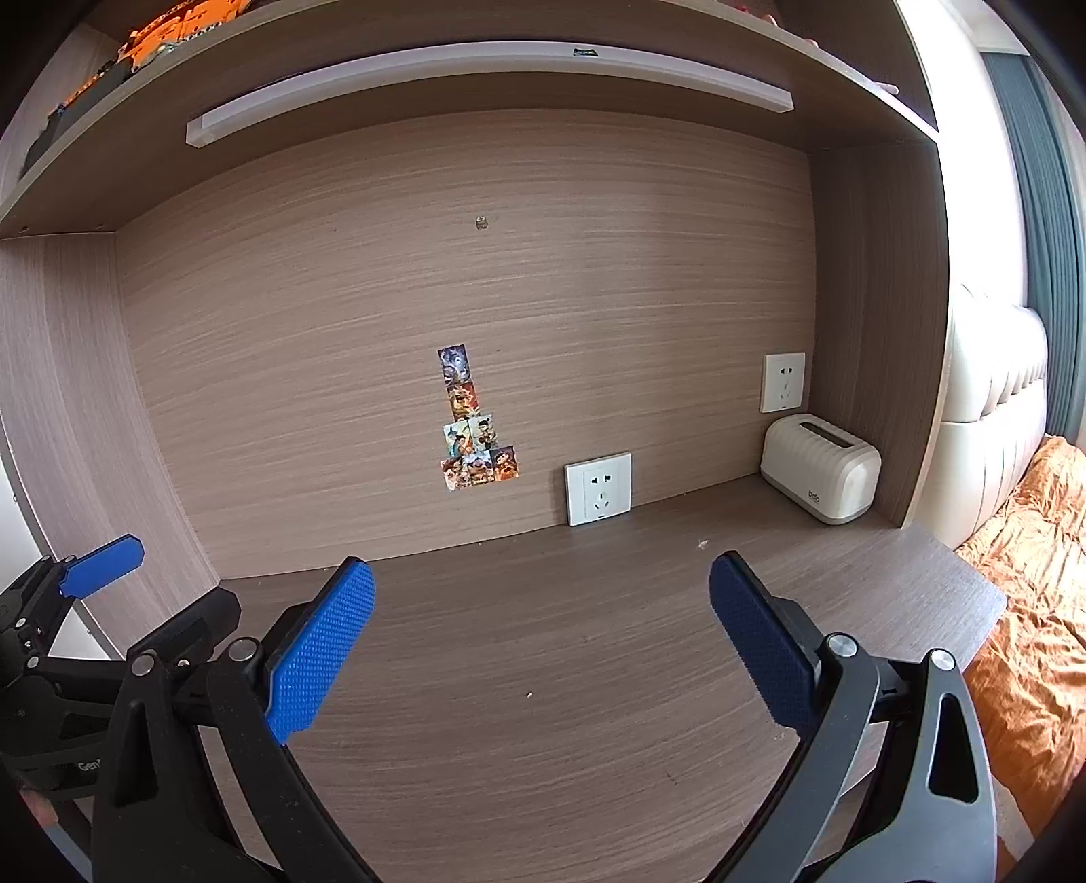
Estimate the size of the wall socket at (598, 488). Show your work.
Physical size: about 8.3 cm
Edge pixels: (567, 496), (630, 482)
Size in the image = sqrt((630 - 567)^2 + (496 - 482)^2) = 65 px
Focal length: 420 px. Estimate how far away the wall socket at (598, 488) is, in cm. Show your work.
Distance from the camera = focal length * physical size / size in the image = 420 * 8.3 / 65 = 53.6 cm
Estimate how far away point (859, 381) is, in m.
0.443
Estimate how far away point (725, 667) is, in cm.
29.7
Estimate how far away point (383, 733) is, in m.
0.265
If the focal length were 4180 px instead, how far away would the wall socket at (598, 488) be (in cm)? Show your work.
Distance from the camera = focal length * physical size / size in the image = 4180 * 8.3 / 65 = 533.8 cm
